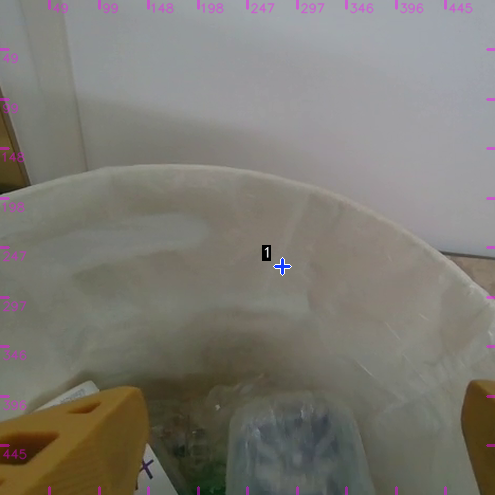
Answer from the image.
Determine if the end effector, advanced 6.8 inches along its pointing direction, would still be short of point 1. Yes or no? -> No.
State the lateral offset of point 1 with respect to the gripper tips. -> 0.4 inches to the left, more or less.
